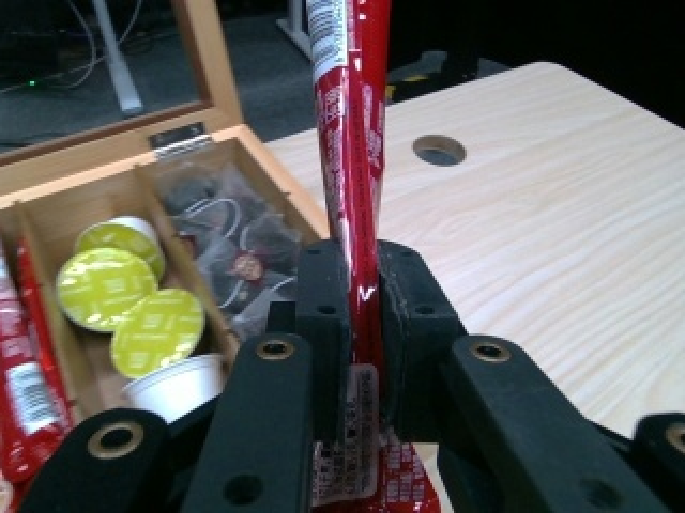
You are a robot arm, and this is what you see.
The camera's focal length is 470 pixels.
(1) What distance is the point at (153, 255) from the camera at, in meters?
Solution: approximately 0.281 meters
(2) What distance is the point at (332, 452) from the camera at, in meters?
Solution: approximately 0.085 meters
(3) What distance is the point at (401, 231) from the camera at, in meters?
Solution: approximately 0.365 meters
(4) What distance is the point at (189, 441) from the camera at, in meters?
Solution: approximately 0.066 meters
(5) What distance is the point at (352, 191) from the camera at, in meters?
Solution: approximately 0.102 meters
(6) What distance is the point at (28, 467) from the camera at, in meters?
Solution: approximately 0.171 meters
